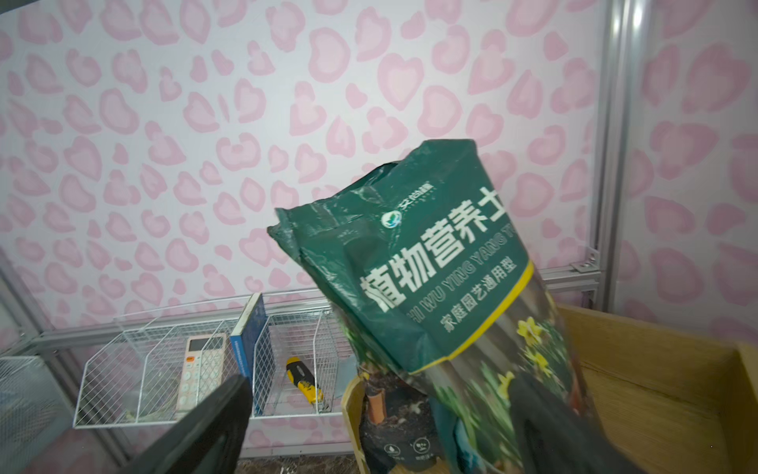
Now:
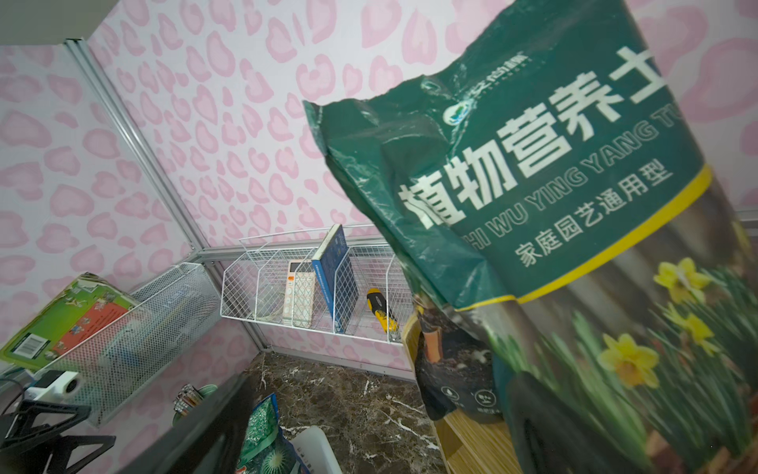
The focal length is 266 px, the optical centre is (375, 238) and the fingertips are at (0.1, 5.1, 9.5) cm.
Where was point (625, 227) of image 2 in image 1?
[498, 300]
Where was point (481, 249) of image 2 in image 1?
[419, 322]
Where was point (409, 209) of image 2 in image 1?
[370, 297]
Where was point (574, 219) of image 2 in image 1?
[471, 296]
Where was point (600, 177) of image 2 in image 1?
[481, 267]
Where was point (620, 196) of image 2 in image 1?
[493, 279]
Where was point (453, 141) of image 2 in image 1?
[392, 241]
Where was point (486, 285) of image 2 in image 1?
[428, 351]
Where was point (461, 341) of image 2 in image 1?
[400, 398]
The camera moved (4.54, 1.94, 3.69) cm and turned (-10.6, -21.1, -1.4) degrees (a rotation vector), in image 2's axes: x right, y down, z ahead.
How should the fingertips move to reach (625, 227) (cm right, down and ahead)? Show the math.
Match in image 1: (498, 300)
Lens distortion: small, but non-square pixels can throw off triangulation
Depth ≈ 14.1 cm
Right of the camera = (x - centre x) × depth / focal length = (625 - 375) × 14.1 / 266 = 13.3 cm
Down from the camera = (y - centre y) × depth / focal length = (227 - 238) × 14.1 / 266 = -0.6 cm
Offset = (right, down, depth) - fingertips = (13.3, -0.6, 14.1) - (0.1, 5.1, 9.5) = (13.2, -5.7, 4.6) cm
Between the fingers? no
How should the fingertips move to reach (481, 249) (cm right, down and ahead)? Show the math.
Match in image 1: (419, 322)
Lens distortion: small
With the camera's turn undone = (419, 322) rotated by (10.6, 21.1, 1.4) degrees = (525, 280)
Disparity in x = 525 - 481 = 44 px
Pixels from centre = 525 - 375 = 150 px
Depth = (focal length × move right - pixels from centre × move ahead) / disparity = (266 × 4.54 - 150 × 3.69) / 44 = (1207.64 - 553.5) / 44 = 654.14 / 44 = 14.9 cm
Right of the camera = (x - centre x) × depth / focal length = (481 - 375) × 14.9 / 266 = 5.9 cm
Down from the camera = (y - centre y) × depth / focal length = (249 - 238) × 14.9 / 266 = 0.6 cm
Offset = (right, down, depth) - fingertips = (5.9, 0.6, 14.9) - (0.1, 5.1, 9.5) = (5.8, -4.5, 5.4) cm
Between the fingers? no
